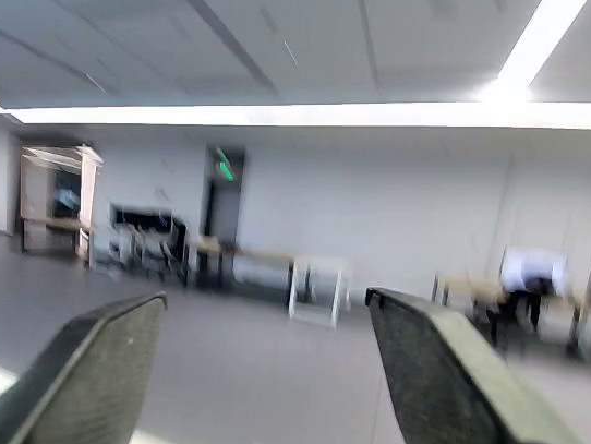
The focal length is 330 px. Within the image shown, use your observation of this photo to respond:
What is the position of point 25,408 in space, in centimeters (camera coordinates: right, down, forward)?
(-4.4, 3.0, 4.8)

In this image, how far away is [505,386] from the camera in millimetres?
58

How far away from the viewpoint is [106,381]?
64mm

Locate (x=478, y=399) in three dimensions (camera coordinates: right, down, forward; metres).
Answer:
(0.032, 0.031, 0.056)

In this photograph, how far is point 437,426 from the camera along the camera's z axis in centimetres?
6.3

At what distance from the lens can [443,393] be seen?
63 millimetres

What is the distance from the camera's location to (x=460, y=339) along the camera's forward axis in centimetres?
6.5

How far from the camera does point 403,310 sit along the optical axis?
0.256 ft

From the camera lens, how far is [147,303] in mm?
83

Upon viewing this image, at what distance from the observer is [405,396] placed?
74 millimetres

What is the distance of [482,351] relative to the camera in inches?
2.51

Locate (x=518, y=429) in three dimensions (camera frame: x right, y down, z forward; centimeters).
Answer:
(3.5, 3.2, 5.0)
